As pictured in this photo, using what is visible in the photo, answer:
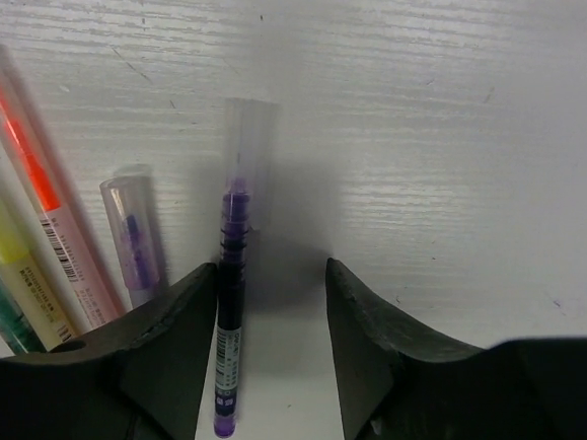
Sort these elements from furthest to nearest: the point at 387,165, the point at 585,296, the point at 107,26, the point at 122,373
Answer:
1. the point at 585,296
2. the point at 387,165
3. the point at 107,26
4. the point at 122,373

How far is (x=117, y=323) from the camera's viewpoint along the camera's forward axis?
8.9cm

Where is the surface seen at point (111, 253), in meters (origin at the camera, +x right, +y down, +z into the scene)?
(-0.065, 0.012, 0.142)

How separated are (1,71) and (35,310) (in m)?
0.08

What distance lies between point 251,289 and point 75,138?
3.13 inches

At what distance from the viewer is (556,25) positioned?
4.85 inches

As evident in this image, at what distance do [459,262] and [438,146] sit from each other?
0.05m

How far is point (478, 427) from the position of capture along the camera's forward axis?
0.132ft

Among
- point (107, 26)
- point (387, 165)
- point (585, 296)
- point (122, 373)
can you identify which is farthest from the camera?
point (585, 296)

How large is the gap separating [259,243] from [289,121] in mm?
45

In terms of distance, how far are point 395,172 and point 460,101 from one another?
0.099 feet

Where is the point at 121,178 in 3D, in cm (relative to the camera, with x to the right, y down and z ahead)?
(-5.7, -1.4, 13.1)

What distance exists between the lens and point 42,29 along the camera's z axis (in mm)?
115

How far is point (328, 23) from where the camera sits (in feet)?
0.39

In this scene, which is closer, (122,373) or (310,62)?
(122,373)

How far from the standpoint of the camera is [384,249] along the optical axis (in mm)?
149

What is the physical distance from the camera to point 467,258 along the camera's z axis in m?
0.15

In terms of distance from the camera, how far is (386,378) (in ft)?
0.20

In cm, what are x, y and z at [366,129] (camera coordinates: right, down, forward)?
(2.4, -3.0, 13.2)

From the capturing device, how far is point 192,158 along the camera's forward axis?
131mm

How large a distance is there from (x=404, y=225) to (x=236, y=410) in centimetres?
10.7

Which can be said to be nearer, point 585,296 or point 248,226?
point 248,226

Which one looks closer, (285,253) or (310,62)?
(310,62)
